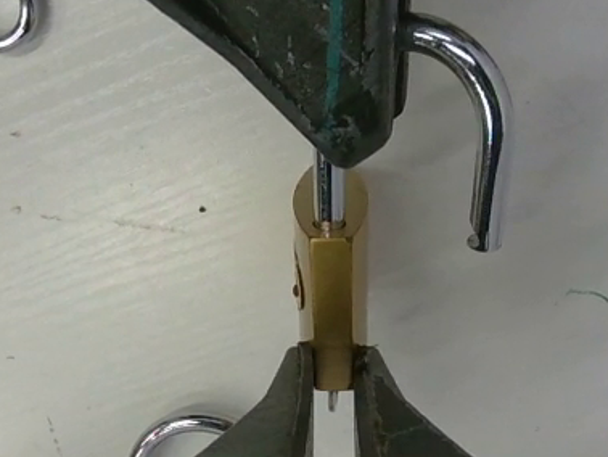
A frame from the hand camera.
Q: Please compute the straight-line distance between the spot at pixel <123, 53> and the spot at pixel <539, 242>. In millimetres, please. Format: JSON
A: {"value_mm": 125}
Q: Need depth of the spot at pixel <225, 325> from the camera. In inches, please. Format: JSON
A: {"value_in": 7.5}
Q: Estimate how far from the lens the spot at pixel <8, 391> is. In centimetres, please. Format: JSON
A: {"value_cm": 19.9}
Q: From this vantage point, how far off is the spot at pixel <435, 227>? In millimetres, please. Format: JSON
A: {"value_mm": 180}
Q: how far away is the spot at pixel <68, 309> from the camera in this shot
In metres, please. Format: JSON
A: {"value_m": 0.190}
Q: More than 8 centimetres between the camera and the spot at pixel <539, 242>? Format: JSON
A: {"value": true}
